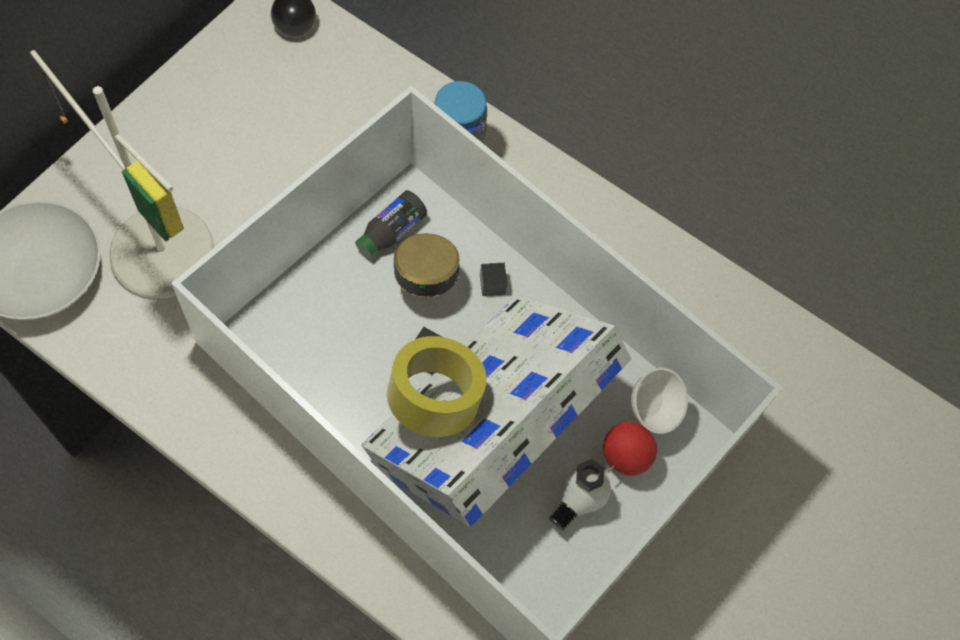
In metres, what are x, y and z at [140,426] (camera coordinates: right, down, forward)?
(-0.426, 0.134, 1.437)

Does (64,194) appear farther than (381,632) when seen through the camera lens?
No

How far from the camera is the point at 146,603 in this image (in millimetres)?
2142

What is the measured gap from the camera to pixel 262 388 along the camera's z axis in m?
1.377

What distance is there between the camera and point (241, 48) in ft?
5.551

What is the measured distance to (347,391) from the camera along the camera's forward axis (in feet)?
4.822

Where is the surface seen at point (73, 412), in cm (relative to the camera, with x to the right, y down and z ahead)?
(-75.9, 17.3, 213.7)

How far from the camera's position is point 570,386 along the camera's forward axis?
4.359 feet

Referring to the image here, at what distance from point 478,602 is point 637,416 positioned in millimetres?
296

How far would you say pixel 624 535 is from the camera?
1411mm

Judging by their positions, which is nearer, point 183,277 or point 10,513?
point 183,277

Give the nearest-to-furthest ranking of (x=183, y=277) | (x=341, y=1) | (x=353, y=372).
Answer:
1. (x=183, y=277)
2. (x=353, y=372)
3. (x=341, y=1)

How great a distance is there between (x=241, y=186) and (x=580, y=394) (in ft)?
1.912

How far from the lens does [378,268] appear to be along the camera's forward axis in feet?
5.077

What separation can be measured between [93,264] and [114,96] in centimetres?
30.5

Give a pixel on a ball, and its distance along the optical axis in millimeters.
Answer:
[293, 17], 1652 millimeters

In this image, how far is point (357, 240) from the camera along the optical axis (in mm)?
1526

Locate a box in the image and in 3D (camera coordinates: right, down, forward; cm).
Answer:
[513,409], at (3.9, 10.3, 131.6)

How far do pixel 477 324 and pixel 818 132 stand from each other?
148.4 cm
